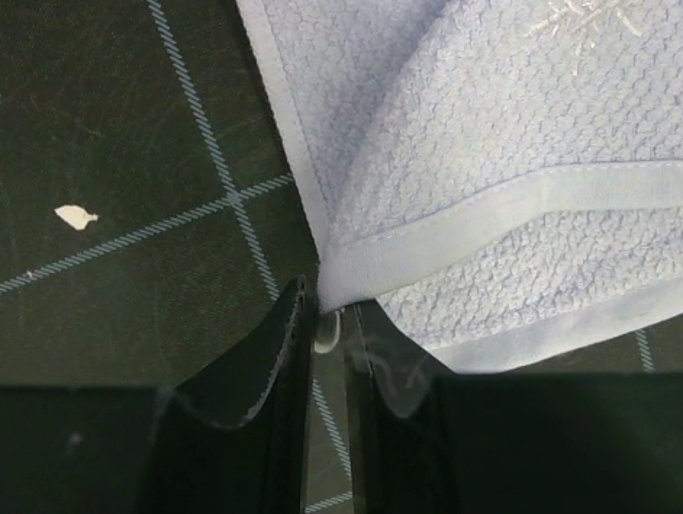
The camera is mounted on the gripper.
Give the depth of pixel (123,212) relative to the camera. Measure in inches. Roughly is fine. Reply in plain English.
In this image, the depth of pixel (123,212) is roughly 7 inches.

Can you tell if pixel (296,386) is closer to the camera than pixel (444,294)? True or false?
true

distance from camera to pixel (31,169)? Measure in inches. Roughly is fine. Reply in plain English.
Judging by eye, pixel (31,169) is 6 inches from the camera.

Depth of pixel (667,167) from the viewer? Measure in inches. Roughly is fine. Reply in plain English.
Pixel (667,167) appears at a camera distance of 6 inches.

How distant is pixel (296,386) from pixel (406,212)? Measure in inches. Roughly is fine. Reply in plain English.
The straight-line distance between pixel (406,212) and pixel (296,386) is 3 inches.

